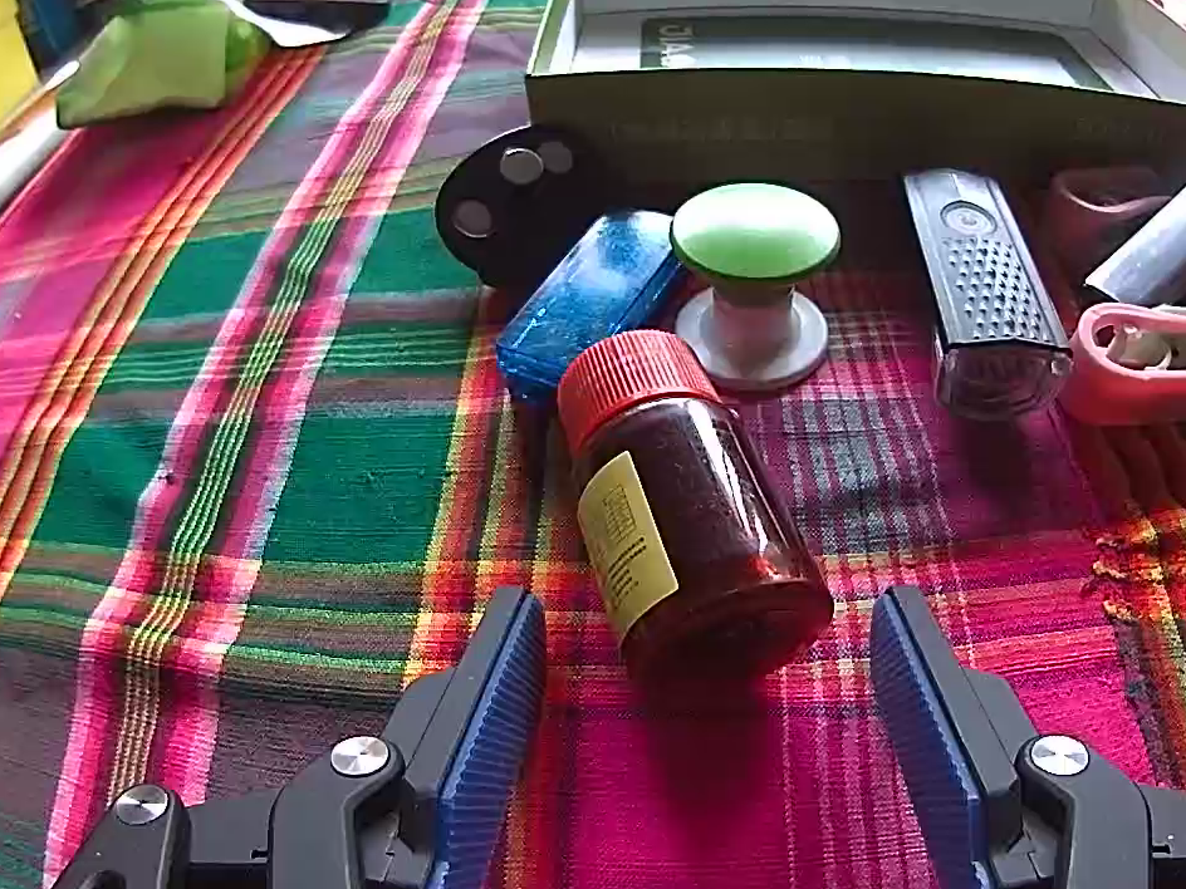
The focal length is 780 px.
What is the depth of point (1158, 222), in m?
0.174
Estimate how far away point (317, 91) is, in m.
0.273
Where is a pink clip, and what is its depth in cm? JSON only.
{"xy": [1136, 362], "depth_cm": 14.9}
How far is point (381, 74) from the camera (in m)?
0.277
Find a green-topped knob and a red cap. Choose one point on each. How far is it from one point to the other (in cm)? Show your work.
Green-topped knob: pixel (745, 236), depth ≈ 14.7 cm
Red cap: pixel (633, 367), depth ≈ 12.8 cm
Difference across the image ≈ 3.3 cm
Depth difference = 14.7 - 12.8 = 1.9 cm
Straight-line distance = sqrt(difference across the image^2 + depth difference^2) = sqrt(3.3^2 + 1.9^2) = 3.8 cm
